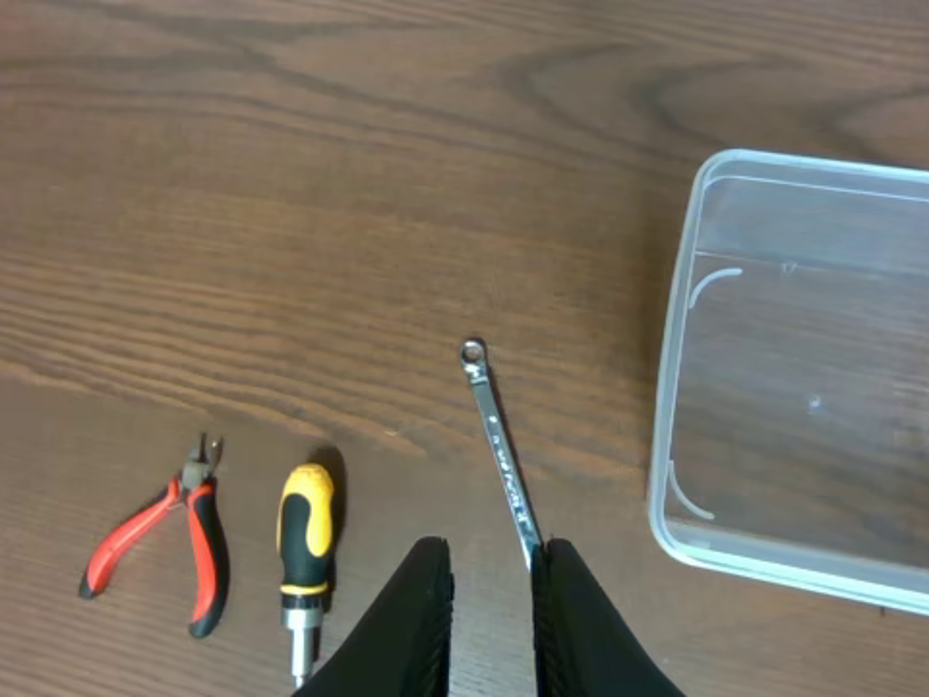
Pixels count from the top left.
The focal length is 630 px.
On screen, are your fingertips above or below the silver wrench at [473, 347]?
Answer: below
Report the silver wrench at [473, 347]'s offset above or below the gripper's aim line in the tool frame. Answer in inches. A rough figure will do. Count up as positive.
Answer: -4
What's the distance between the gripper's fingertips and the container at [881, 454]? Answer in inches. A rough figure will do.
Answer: 13
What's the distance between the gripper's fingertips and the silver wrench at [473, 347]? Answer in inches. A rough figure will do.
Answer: 11
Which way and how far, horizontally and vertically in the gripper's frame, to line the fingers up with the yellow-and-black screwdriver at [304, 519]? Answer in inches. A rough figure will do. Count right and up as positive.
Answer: [-4, -6]
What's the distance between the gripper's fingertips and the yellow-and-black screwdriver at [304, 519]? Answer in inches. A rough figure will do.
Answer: 10
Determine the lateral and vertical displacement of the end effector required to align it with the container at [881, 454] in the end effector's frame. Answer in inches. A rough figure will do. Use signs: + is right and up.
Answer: [8, -5]
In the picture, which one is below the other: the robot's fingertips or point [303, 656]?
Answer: point [303, 656]
